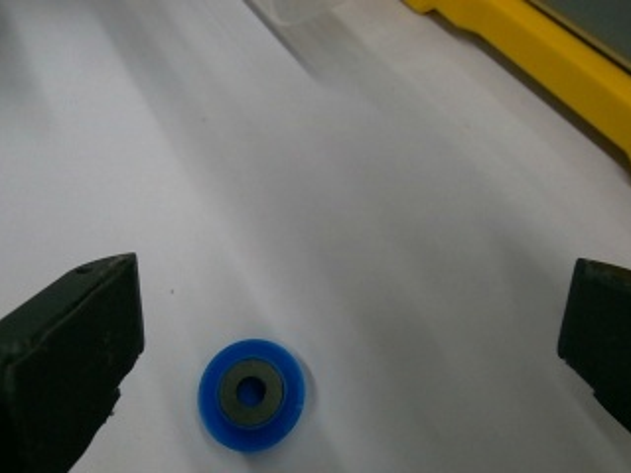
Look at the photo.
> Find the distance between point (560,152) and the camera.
approximately 16.1 centimetres
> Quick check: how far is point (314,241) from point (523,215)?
approximately 7.3 centimetres
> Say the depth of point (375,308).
approximately 13.4 centimetres
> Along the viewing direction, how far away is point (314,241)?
approximately 14.5 centimetres
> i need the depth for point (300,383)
approximately 11.7 centimetres
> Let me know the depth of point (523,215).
approximately 14.9 centimetres
